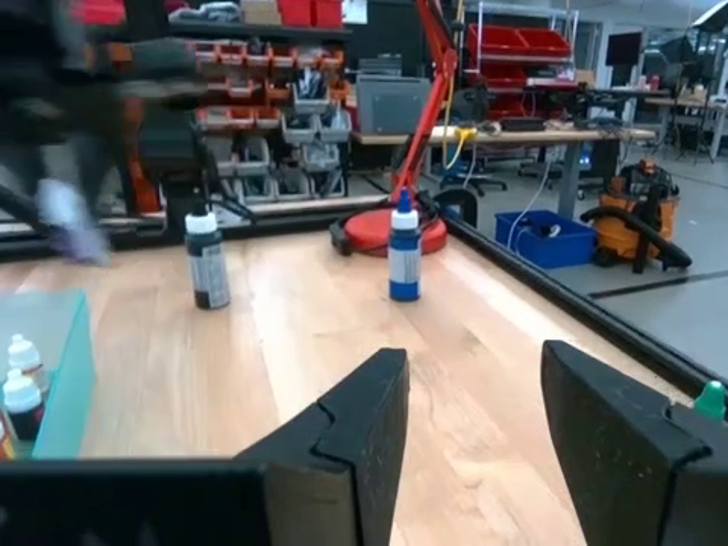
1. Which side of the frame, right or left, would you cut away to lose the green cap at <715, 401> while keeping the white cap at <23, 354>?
right
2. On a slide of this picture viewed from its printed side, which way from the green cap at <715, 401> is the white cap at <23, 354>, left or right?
left
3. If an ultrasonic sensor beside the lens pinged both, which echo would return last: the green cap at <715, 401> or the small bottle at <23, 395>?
the small bottle
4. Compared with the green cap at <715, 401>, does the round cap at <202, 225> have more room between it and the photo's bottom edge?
yes
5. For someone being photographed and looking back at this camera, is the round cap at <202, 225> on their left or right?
right
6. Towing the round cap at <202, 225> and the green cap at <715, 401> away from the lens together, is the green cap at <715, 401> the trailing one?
yes
